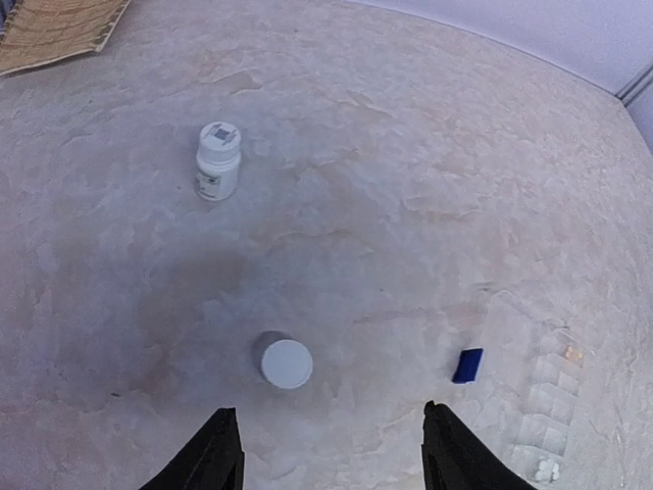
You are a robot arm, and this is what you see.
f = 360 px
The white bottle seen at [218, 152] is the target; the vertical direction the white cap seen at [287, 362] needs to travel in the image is up.
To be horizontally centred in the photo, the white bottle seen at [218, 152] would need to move right.
